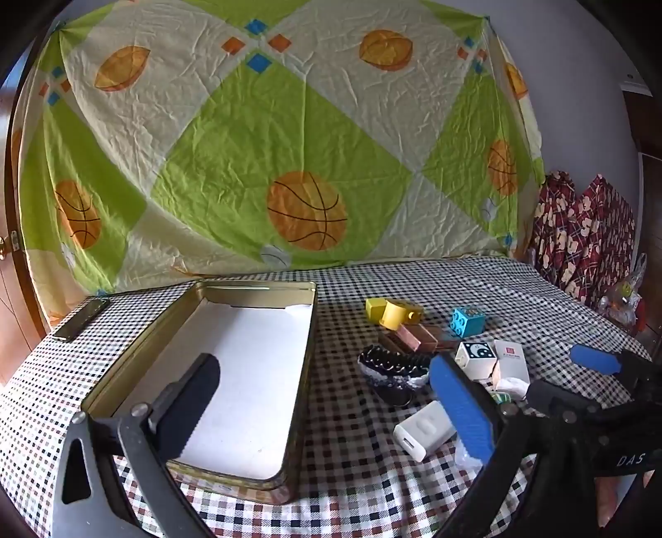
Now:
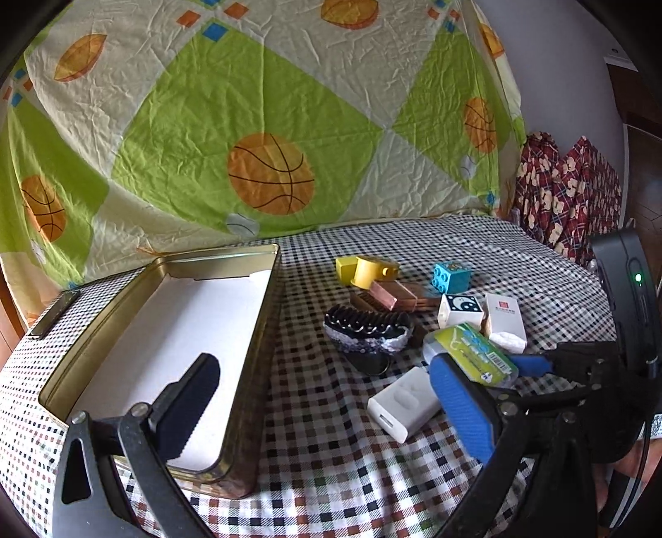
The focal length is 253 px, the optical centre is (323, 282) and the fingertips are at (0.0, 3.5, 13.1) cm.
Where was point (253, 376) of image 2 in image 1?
[301, 403]
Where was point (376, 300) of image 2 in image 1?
[402, 342]
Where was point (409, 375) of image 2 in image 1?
[429, 407]
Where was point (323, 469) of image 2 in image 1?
[354, 481]
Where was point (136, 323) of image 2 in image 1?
[175, 344]
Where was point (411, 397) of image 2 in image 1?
[430, 425]
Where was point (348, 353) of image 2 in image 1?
[377, 386]
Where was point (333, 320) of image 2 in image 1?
[367, 358]
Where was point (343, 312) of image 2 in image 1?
[376, 353]
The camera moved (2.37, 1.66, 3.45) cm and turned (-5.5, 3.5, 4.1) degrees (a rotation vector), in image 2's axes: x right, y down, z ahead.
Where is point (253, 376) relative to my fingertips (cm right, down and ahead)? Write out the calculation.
Match in image 1: (301, 403)
Lens distortion: too large to triangulate
Depth by eye: about 15.3 cm
Right of the camera: about -4.6 cm
Down from the camera: about 6.1 cm
Offset = (right, down, depth) - fingertips = (-4.6, 6.1, 15.3) - (0.0, 3.5, 13.1) = (-4.6, 2.6, 2.2) cm
Is that point where the fingertips would close? no
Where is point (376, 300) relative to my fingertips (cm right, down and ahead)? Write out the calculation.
Match in image 1: (402, 342)
Lens distortion: too large to triangulate
Depth by eye: about 25.2 cm
Right of the camera = (x - centre x) * depth / focal length = (376 - 323) * 25.2 / 253 = 5.3 cm
Down from the camera = (y - centre y) * depth / focal length = (300 - 282) * 25.2 / 253 = 1.8 cm
Offset = (right, down, depth) - fingertips = (5.3, 1.8, 25.2) - (0.0, 3.5, 13.1) = (5.3, -1.7, 12.1) cm
Is that point where the fingertips would close? no
